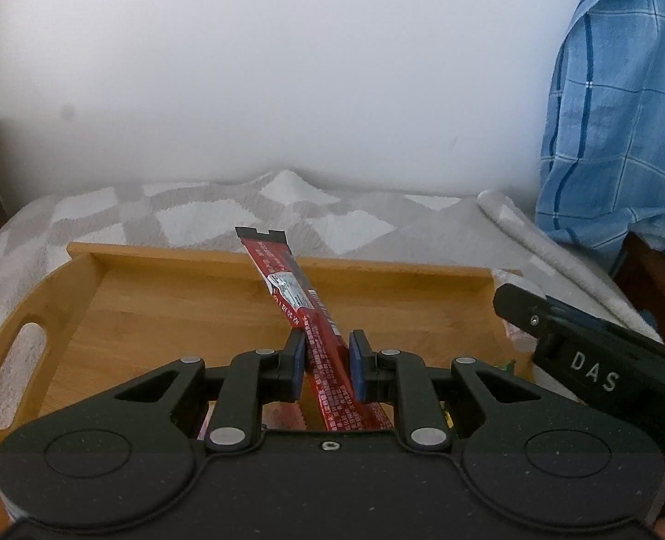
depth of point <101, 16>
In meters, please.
0.256 m or so.

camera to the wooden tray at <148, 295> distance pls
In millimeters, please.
222 mm or so.

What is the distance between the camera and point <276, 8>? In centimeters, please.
Point <276, 8> sits about 29.5 cm away.

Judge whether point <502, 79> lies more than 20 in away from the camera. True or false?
False

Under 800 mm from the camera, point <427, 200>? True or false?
True

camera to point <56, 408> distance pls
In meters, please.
About 0.141 m.

